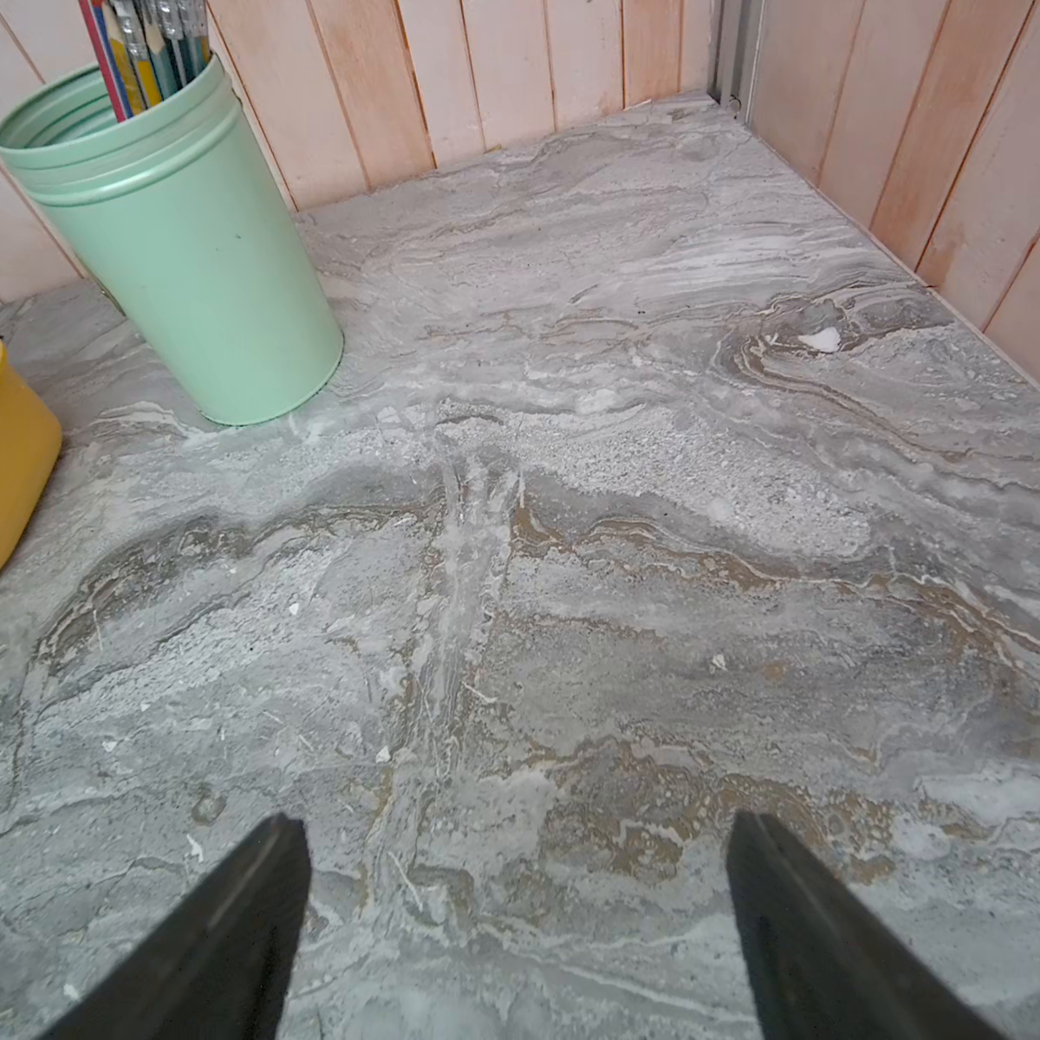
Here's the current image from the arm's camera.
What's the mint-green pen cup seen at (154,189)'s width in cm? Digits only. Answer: 10.2
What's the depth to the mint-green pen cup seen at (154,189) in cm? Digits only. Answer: 27.1
